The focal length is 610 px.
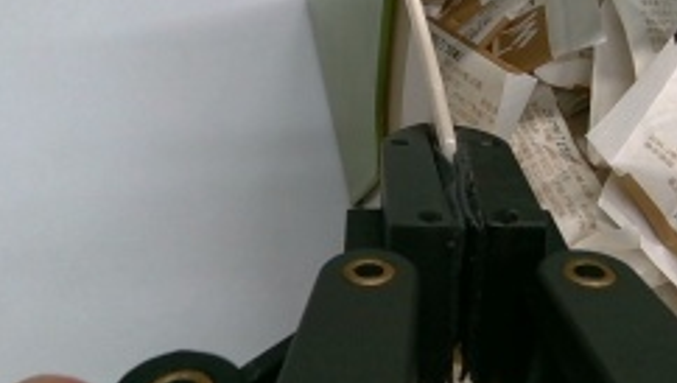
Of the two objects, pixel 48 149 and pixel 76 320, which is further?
pixel 48 149

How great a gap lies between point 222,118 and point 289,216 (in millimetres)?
52

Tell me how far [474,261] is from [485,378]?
0.055ft

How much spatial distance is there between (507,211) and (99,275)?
16.0cm

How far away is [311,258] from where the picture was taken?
0.208 metres

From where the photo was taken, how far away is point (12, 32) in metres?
0.262

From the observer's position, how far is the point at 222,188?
222mm

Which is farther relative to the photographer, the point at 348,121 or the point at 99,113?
the point at 99,113

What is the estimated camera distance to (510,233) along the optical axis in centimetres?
7.9

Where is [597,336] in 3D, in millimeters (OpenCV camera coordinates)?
(27, 15, 62)

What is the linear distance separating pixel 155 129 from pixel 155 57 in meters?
0.039

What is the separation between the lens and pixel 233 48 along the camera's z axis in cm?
26.1

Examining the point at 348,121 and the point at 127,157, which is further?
the point at 127,157

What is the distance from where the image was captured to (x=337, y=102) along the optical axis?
220mm

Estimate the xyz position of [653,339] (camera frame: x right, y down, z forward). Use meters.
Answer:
(0.033, 0.015, 0.061)

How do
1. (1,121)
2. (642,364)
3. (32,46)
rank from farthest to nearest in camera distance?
(32,46), (1,121), (642,364)

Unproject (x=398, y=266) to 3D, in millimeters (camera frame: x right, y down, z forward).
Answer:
(7, 9, 75)

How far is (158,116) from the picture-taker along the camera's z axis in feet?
0.787

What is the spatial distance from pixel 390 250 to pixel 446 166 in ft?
0.076

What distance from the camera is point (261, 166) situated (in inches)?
8.97

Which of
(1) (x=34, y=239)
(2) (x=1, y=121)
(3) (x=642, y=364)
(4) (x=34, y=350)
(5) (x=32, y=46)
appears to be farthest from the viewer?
(5) (x=32, y=46)

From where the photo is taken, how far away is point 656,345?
6.0 cm

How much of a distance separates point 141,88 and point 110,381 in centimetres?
11.6
